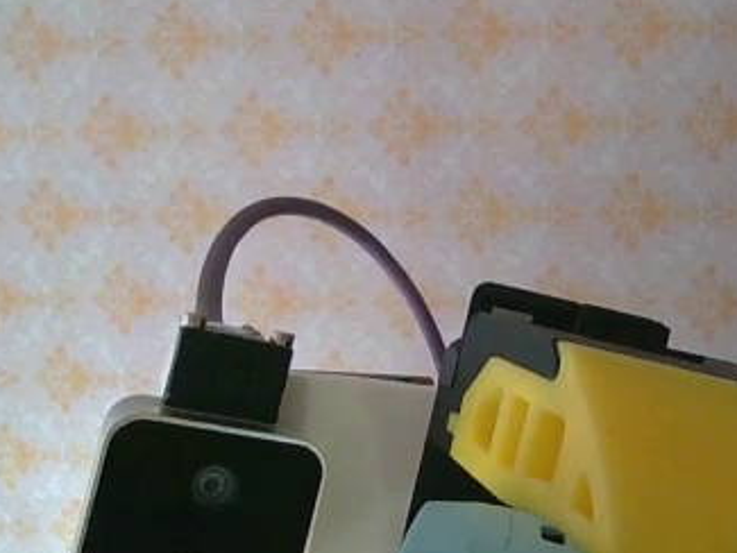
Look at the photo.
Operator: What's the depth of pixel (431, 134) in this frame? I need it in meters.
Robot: 0.709 meters
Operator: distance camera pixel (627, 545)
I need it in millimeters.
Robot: 99 millimeters
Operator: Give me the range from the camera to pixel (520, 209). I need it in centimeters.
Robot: 70.0 centimeters
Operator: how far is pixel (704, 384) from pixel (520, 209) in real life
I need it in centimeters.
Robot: 59.8 centimeters
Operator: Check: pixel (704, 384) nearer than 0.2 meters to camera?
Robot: yes
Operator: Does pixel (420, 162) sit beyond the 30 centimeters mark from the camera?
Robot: yes
